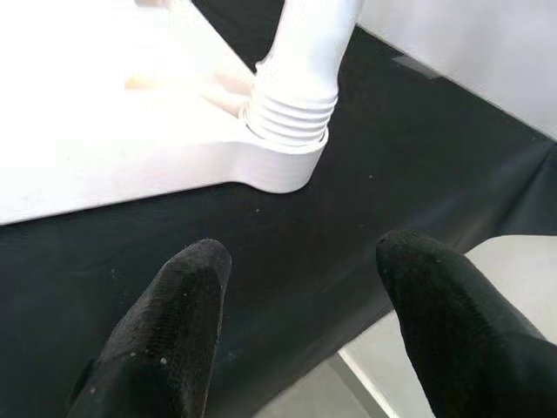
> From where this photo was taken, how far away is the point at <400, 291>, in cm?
Looks like 8.7 centimetres.
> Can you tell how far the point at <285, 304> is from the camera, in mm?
About 179 millimetres.
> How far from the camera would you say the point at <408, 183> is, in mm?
Maybe 270 millimetres.
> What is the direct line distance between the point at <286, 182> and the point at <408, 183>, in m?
That's roughly 0.105 metres.
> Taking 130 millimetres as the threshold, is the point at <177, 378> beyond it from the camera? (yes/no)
No.
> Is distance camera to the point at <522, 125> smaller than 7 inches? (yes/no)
No.
